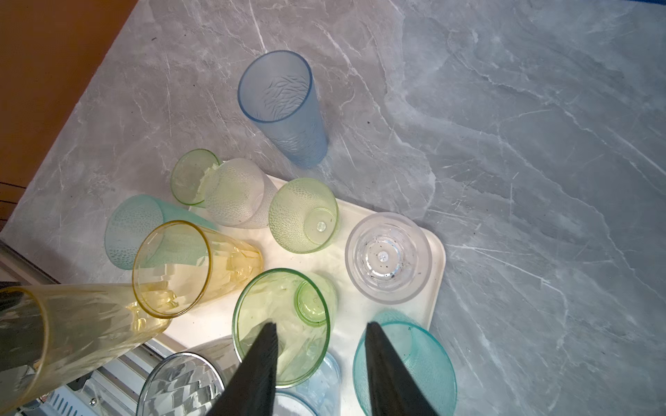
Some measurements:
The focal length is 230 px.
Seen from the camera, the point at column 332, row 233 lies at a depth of 237 millimetres.
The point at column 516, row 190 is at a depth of 309 millimetres.
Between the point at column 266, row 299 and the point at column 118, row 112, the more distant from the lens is the point at column 118, row 112.
